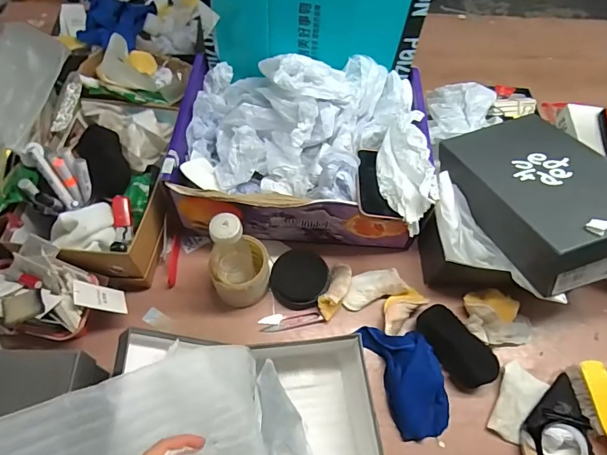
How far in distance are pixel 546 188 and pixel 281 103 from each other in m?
0.405

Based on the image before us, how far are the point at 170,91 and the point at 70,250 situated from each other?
0.349 m

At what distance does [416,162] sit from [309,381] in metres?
0.351

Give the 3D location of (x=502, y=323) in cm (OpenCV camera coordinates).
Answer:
(29.9, 14.4, 62.7)

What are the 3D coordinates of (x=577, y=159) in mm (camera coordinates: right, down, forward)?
(405, -101, 616)

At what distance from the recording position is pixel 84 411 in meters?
0.398

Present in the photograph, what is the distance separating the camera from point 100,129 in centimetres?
73.6

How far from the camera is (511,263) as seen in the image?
0.621 metres

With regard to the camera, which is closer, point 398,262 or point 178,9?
point 398,262

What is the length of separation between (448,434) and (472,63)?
33.16 inches

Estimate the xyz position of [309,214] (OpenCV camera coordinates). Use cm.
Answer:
(0.9, -1.9, 62.5)

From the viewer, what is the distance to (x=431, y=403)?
22.68 inches

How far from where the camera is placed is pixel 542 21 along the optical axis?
3.683ft

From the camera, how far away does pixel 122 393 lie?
1.377 feet

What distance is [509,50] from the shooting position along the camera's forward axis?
1062 millimetres

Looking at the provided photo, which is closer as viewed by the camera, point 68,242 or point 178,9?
point 68,242

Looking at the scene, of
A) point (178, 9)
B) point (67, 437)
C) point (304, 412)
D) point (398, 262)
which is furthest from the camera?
point (178, 9)

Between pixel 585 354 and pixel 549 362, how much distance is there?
6.5 centimetres

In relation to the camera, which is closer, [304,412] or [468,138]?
[304,412]

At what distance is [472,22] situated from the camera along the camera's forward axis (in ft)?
3.604

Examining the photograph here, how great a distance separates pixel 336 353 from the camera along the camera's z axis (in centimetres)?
61.3

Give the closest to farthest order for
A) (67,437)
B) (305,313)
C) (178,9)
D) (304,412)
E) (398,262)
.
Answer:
(67,437) → (304,412) → (305,313) → (398,262) → (178,9)

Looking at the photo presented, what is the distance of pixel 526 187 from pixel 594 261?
0.131m
